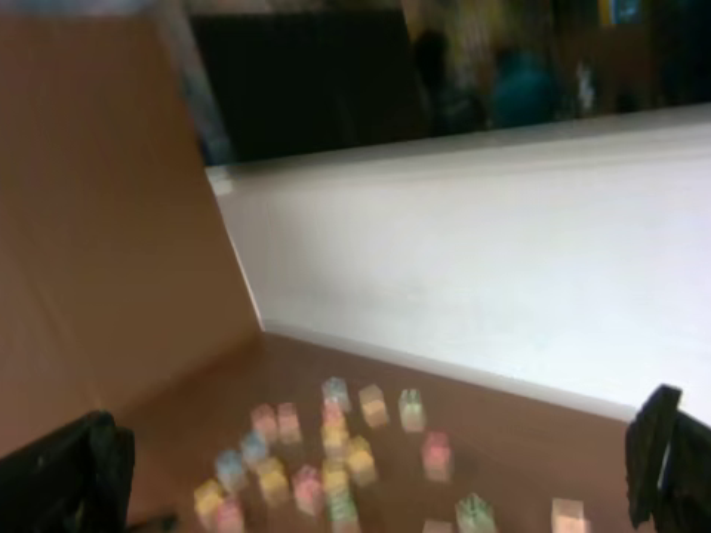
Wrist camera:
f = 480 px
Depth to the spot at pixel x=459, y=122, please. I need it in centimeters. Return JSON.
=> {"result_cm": 176.6}
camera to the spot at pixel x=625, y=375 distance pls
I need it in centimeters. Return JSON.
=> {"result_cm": 64.2}
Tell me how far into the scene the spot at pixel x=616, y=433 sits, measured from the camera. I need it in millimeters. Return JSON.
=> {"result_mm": 640}
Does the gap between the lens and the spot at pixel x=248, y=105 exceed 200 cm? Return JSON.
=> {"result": false}
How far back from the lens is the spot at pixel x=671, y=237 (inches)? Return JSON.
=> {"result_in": 21.3}
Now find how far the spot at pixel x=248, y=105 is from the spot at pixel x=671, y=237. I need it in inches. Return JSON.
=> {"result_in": 44.4}
